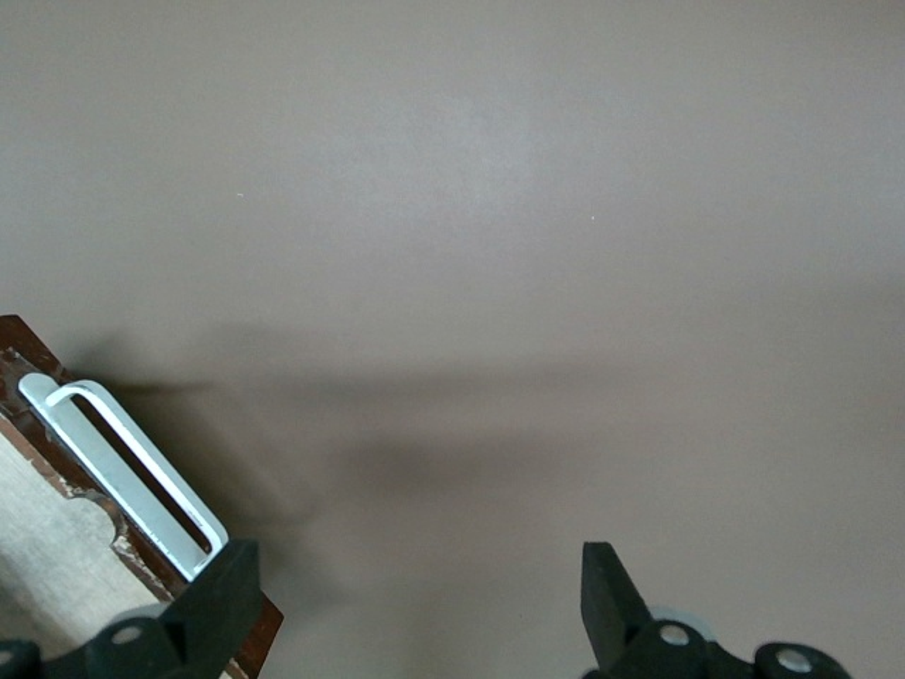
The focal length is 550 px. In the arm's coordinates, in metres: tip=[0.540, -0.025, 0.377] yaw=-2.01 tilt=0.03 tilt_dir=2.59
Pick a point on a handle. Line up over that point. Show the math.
Handle: pixel (126, 474)
Going straight down, the gripper lands at: (443, 326)
Error right in the picture ≈ -0.227 m
Error up in the picture ≈ -0.080 m
Picture right, in the arm's axes = (cos(yaw), sin(yaw)) = (cos(-2.01), sin(-2.01)) = (-0.425, -0.905)
Picture up, in the arm's axes = (-sin(yaw), cos(yaw)) = (0.905, -0.425)
Move = error right × picture right + error up × picture up = -0.227 × (-0.425, -0.905) + (-0.080) × (0.905, -0.425) = (0.024, 0.239) m
New position = tip + move = (0.540, -0.025) + (0.024, 0.239) = (0.564, 0.214) m
Distance to move = √(0.024² + 0.239²) = 0.240 m
Lined up to begin with (within 0.02 m)? 0.240 ≥ 0.02, so no
